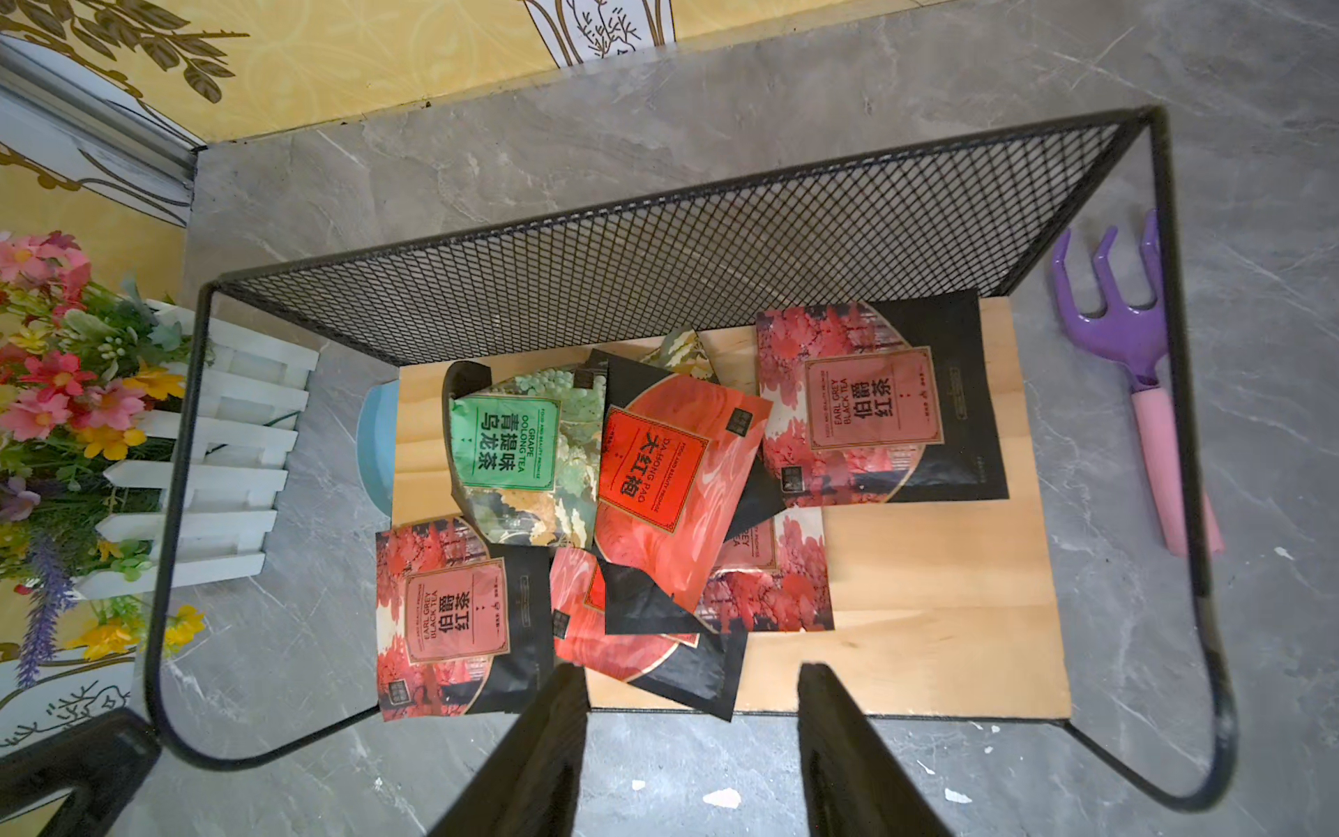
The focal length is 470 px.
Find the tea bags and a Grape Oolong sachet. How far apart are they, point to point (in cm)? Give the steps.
Tea bags: pixel (870, 406), depth ≈ 19.7 cm
Grape Oolong sachet: pixel (508, 442), depth ≈ 20.5 cm
Difference across the image ≈ 15.5 cm
Depth difference = 20.5 − 19.7 = 0.8 cm
Distance = √(difference across the image² + depth difference²) = √(15.5² + 0.8²) = 15.5 cm
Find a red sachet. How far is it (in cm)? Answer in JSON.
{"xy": [623, 652], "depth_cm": 19.8}
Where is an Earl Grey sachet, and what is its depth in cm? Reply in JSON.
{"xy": [456, 616], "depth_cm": 21.4}
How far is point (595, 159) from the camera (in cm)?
44.1
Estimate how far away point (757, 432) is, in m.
0.192
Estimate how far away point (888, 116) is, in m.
0.389
